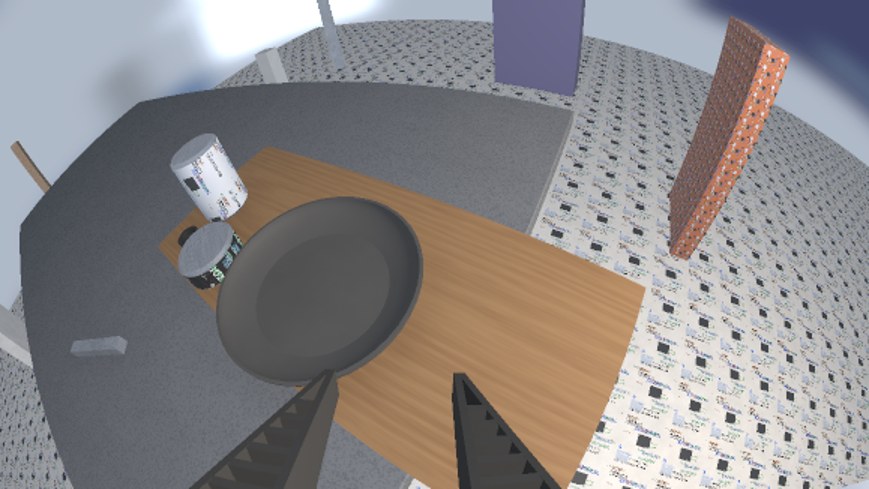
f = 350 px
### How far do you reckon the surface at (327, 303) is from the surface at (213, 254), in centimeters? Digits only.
15.5

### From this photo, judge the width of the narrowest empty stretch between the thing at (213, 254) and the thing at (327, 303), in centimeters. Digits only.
1.3

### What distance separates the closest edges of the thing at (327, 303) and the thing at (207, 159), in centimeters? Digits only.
10.0

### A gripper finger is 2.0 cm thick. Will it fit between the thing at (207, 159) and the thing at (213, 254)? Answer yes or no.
yes

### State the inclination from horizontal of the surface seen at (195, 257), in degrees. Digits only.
0

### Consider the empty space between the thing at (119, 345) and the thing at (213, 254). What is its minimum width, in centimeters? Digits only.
12.9

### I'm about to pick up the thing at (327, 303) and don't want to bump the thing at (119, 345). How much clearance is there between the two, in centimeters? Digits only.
18.3

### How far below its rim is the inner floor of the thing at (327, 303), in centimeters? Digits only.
2.4

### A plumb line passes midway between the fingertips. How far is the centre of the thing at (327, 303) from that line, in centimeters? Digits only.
18.4

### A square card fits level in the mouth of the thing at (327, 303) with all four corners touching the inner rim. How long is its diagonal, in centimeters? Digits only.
21.1

